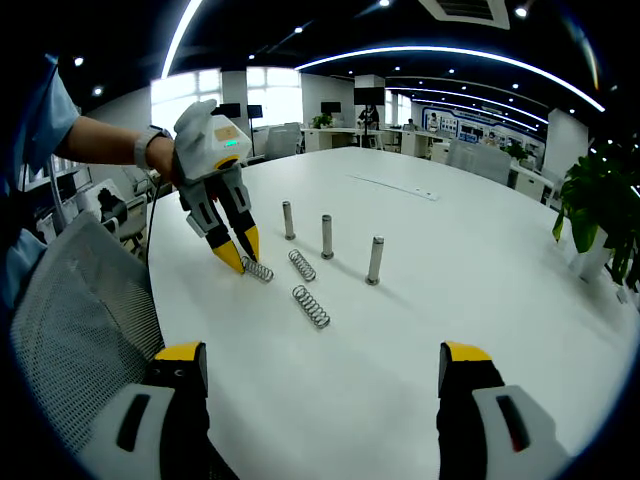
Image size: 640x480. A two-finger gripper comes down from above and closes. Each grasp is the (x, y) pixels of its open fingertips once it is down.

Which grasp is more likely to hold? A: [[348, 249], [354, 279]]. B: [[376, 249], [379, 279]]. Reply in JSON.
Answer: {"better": "B", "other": "misses"}

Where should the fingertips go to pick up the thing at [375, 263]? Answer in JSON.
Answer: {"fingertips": [[359, 252], [393, 273]]}

